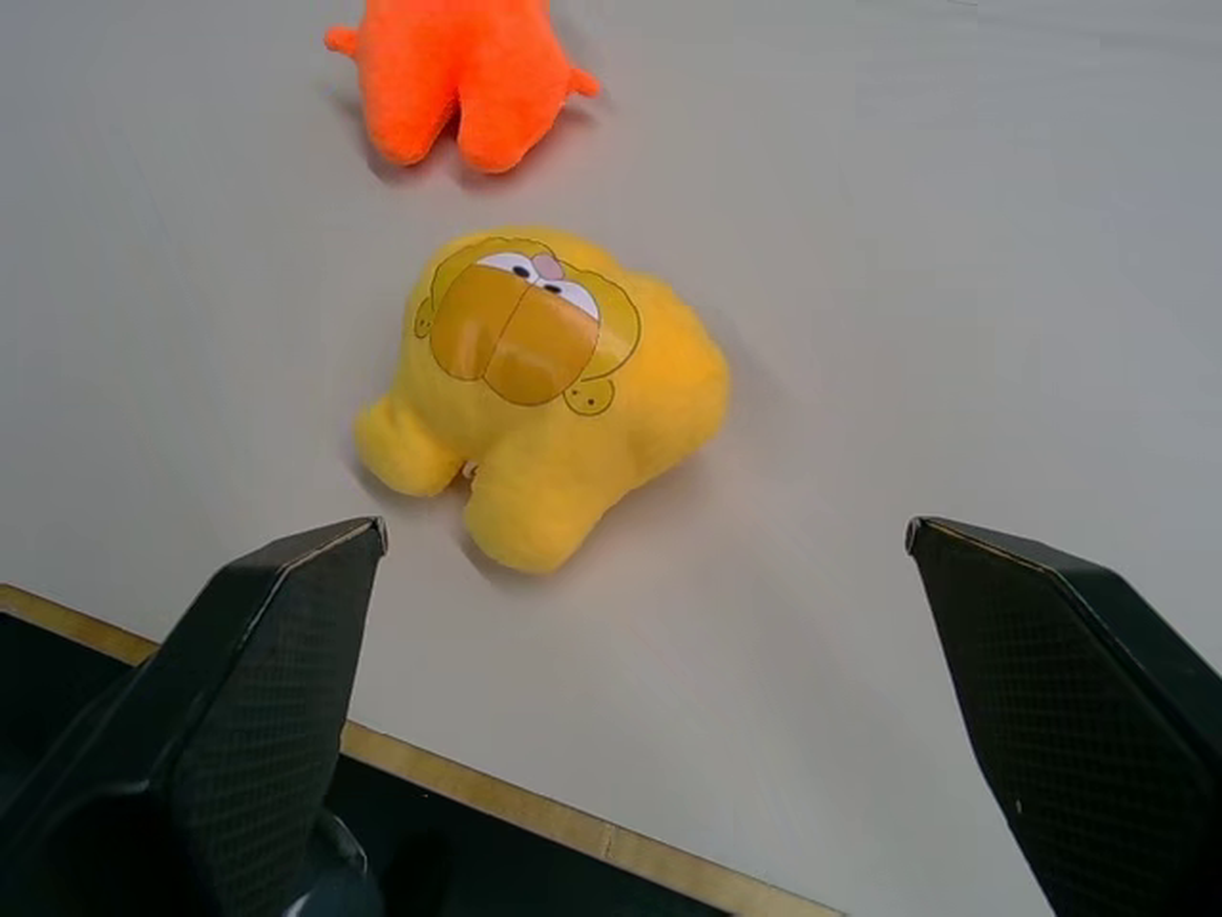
teleop here, will the yellow plush toy at column 558, row 371 fit between the pads at 200 mm open?
Answer:
Yes
